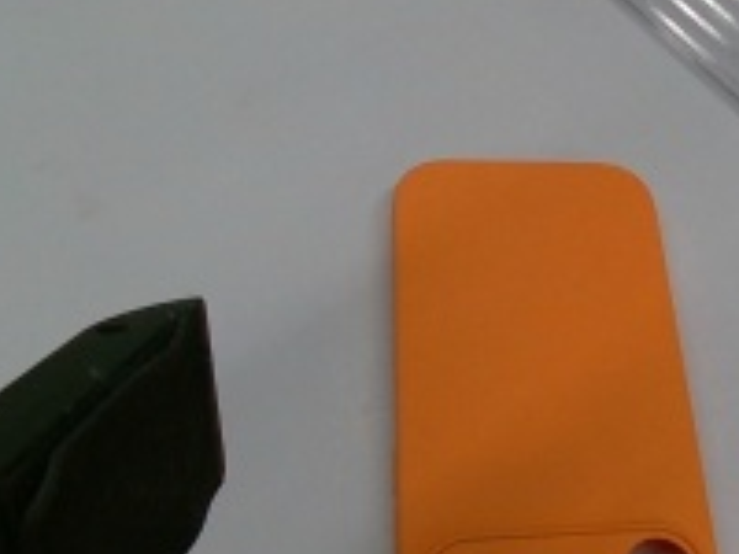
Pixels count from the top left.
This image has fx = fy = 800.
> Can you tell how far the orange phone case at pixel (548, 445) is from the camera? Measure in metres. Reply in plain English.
From where the picture was taken, the orange phone case at pixel (548, 445) is about 0.189 m away.
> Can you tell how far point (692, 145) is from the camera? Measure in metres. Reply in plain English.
From where the picture was taken, point (692, 145) is about 0.247 m away.
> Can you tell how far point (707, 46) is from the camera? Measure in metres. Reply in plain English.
From where the picture was taken, point (707, 46) is about 0.265 m away.
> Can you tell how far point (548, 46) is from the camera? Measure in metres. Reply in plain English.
From where the picture was taken, point (548, 46) is about 0.268 m away.
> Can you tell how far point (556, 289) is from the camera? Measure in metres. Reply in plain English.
From where the picture was taken, point (556, 289) is about 0.210 m away.
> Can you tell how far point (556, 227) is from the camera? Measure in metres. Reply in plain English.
From where the picture was taken, point (556, 227) is about 0.219 m away.
